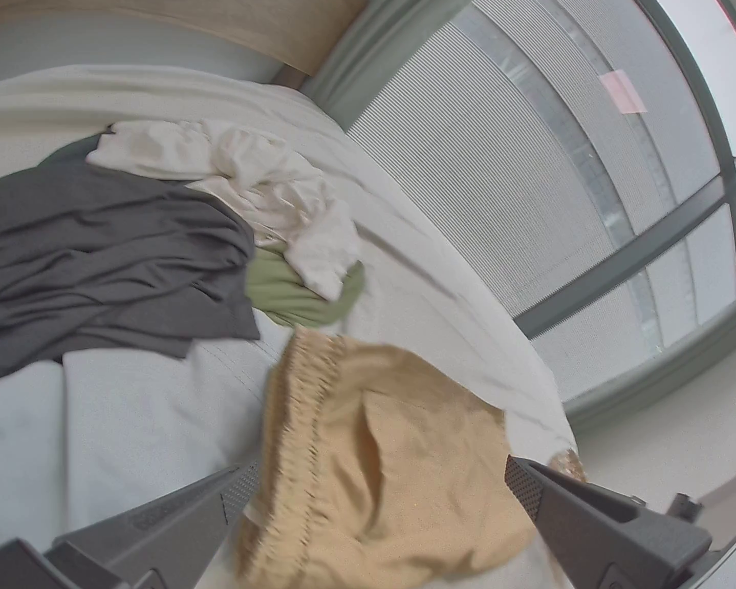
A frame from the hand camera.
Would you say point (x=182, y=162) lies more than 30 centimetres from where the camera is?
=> No.
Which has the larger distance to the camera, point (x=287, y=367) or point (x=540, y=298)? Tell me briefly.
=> That's point (x=540, y=298).
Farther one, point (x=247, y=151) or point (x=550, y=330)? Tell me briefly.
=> Point (x=550, y=330) is deeper.
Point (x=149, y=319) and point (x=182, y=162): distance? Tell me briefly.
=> It comes to 16.1 centimetres.
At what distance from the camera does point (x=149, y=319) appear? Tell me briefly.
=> Around 13.4 centimetres.
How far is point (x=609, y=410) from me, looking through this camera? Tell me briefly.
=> 126.4 centimetres from the camera.
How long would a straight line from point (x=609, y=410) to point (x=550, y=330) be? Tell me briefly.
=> My estimate is 85.1 centimetres.
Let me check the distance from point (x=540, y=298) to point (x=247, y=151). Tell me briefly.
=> ~150.5 centimetres
